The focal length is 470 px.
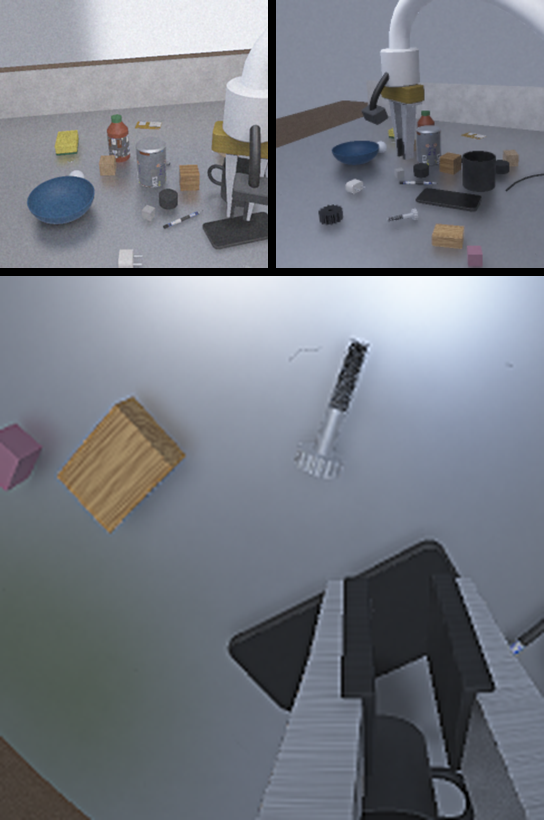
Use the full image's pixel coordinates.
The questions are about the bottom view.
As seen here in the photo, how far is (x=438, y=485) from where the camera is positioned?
236 mm

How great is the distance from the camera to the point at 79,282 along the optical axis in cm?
21.3

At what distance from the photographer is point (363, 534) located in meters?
0.26

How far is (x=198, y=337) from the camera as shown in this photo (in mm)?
219

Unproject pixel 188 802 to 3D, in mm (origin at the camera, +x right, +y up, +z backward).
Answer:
(-90, -245, -411)

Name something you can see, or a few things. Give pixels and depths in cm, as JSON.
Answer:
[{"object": "block", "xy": [120, 462], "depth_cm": 23.2}, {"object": "bolt", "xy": [321, 454], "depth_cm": 22.1}, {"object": "phone", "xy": [394, 626], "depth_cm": 27.2}]

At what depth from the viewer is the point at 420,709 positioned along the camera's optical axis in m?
0.31

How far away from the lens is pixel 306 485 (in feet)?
0.81

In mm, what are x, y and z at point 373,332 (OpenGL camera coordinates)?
(46, 103, -205)

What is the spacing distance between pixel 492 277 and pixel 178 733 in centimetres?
37.5

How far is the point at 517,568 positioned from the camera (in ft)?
0.83

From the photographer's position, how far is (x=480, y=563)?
0.25 metres
